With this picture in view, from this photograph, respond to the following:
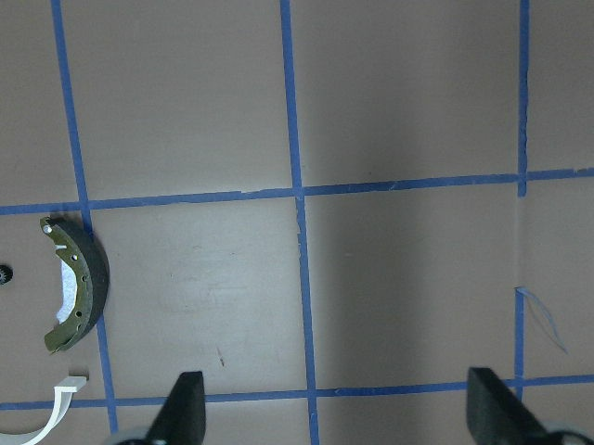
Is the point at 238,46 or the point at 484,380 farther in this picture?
the point at 238,46

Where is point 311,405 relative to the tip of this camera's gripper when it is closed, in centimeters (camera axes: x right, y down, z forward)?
(0.2, 15.9, 35.2)

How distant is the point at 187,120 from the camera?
0.465 m

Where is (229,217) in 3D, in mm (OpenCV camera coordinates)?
(-78, -8, 480)

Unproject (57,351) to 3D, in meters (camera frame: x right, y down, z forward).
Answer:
(-0.288, 0.152, 0.510)

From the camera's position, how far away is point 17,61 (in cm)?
45.9

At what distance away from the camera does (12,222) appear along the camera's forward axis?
0.487m

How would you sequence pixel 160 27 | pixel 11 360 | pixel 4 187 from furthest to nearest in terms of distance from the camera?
pixel 11 360
pixel 4 187
pixel 160 27

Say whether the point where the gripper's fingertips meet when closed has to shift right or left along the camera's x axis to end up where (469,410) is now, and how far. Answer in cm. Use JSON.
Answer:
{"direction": "right", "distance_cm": 4.4}

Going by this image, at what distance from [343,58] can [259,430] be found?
43.9 centimetres

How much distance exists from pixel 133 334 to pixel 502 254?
1.418ft

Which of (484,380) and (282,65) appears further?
(282,65)

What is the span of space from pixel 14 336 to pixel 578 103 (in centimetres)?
68.6

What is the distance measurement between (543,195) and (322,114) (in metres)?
0.256

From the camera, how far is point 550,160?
0.462 m

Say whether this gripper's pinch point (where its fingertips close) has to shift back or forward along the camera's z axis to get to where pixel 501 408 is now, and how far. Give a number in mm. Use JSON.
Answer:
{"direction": "back", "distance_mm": 41}

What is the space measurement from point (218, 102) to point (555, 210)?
38.5 cm

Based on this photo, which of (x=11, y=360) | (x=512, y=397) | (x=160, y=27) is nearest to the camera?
(x=512, y=397)

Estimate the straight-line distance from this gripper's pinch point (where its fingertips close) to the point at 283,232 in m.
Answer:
0.326

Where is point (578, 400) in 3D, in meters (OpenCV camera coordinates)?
(0.328, 0.208, 0.503)

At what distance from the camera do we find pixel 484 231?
0.475 metres

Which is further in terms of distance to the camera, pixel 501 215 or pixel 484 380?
pixel 501 215

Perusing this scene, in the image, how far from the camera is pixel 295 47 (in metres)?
0.450

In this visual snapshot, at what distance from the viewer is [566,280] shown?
0.482 meters

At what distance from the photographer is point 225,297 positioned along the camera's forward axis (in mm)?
495

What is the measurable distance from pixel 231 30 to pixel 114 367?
16.02 inches

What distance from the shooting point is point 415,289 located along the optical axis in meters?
0.488
